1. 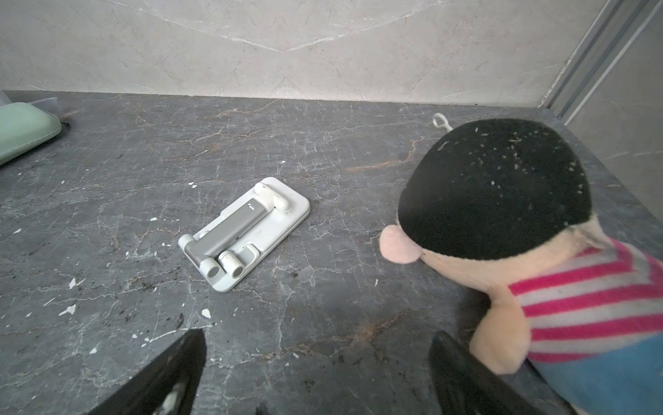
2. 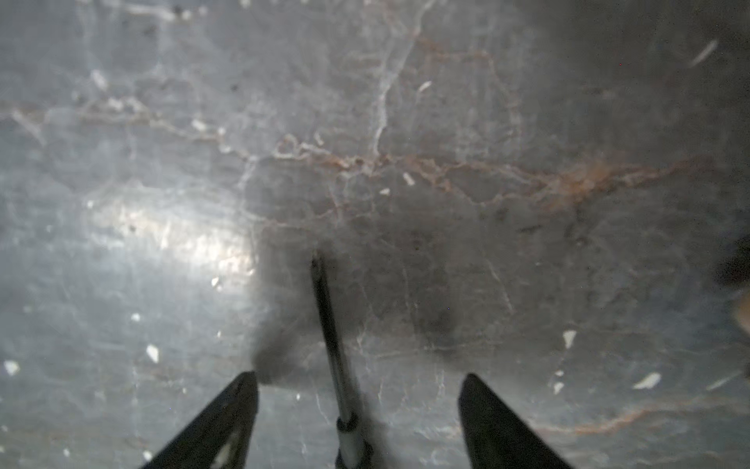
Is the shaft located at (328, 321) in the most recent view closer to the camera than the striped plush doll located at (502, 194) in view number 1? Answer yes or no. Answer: Yes
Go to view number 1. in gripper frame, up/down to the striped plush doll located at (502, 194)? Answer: 3.6 cm up
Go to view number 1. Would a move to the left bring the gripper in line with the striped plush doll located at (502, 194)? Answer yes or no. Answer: No
